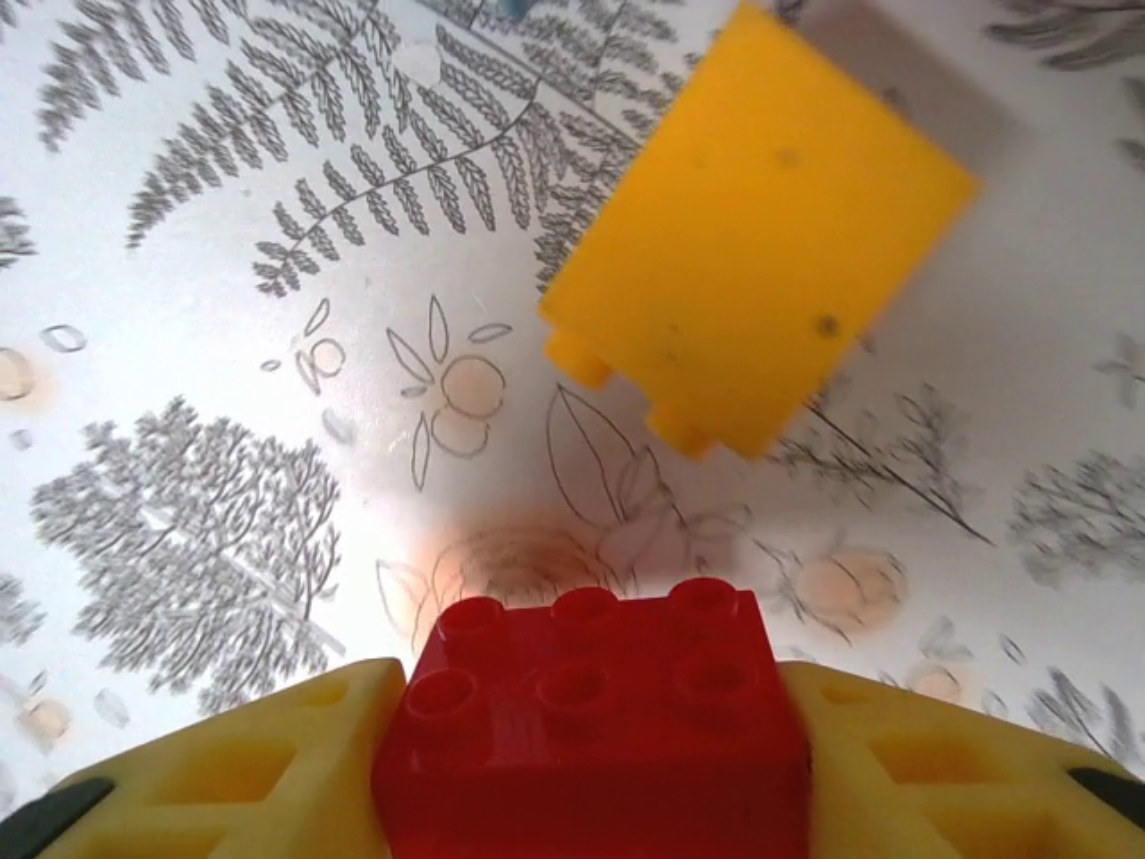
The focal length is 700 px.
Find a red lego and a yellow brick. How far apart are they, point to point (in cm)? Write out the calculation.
Red lego: pixel (598, 725), depth ~ 7.7 cm
Yellow brick: pixel (780, 204), depth ~ 7.4 cm
Difference across the image ~ 6.0 cm
Depth difference = 7.7 - 7.4 = 0.3 cm
Total distance = sqrt(difference across the image**2 + depth difference**2) = sqrt(6.0**2 + 0.3**2) = 6.0 cm
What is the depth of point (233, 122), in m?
0.105
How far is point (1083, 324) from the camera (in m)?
0.105
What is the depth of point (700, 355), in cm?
7.9
